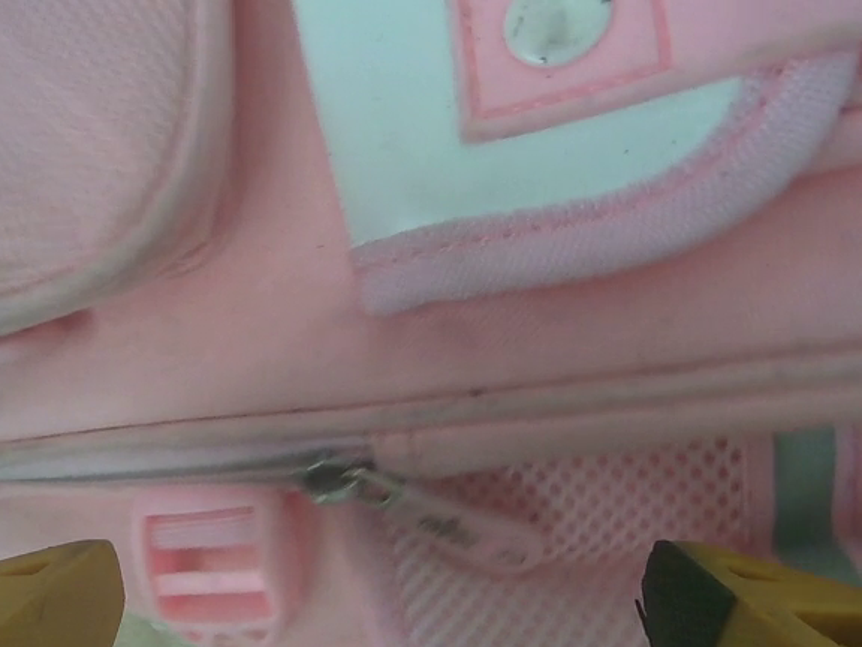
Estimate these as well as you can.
Q: how far to the pink strap at column 660, row 45 from gripper tips in each direction
Round it.
A: 3 centimetres to the right; 7 centimetres up; 1 centimetre forward.
Q: how far forward along the approach axis is the pink student bag at column 445, row 456 relative to the finger tips
Round it.
A: About 1 centimetre.
